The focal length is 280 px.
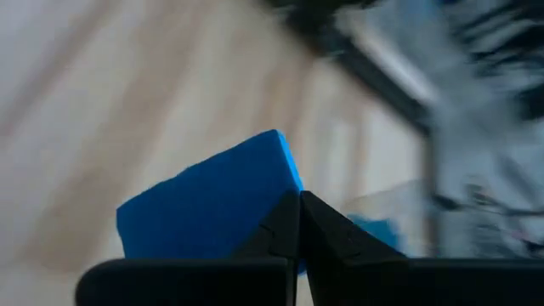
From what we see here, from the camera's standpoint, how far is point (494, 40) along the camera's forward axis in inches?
171.94

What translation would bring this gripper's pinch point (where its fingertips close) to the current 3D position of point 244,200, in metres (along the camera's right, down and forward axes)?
(-0.021, 0.000, 0.001)

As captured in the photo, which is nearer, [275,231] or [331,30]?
[275,231]

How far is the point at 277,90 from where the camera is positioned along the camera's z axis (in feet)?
1.295

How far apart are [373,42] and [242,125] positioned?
42.9cm

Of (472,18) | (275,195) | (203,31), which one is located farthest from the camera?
(472,18)

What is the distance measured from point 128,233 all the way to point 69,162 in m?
0.153

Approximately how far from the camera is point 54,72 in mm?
243

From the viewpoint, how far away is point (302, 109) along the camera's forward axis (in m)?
0.413

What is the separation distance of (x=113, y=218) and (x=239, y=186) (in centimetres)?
17.8

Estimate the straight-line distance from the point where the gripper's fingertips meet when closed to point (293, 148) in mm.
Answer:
273

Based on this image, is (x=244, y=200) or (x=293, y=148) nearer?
(x=244, y=200)

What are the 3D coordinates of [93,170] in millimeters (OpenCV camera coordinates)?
(-154, 14, 237)

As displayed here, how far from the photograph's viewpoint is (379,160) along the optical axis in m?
0.491

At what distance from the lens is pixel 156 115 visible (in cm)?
28.3

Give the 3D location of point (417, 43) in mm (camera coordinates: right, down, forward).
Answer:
(1762, -1334, 3311)

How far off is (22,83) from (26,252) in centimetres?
13.6

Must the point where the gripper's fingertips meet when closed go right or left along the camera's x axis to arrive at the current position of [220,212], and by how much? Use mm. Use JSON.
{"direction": "left", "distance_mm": 31}

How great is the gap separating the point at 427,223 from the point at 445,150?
277.7 centimetres

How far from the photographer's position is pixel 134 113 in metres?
0.272

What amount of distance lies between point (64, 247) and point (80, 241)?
0.035 ft

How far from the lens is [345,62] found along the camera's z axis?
1.667 feet

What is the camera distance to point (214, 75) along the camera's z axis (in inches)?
13.39

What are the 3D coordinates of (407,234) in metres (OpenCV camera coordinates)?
(0.234, 0.137, 0.473)

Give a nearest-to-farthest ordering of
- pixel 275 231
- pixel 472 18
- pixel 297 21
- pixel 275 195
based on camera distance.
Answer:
pixel 275 231, pixel 275 195, pixel 297 21, pixel 472 18

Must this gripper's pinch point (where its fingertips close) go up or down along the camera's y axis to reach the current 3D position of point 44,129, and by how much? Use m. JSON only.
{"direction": "up", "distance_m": 0.039}

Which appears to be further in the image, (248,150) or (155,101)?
(155,101)
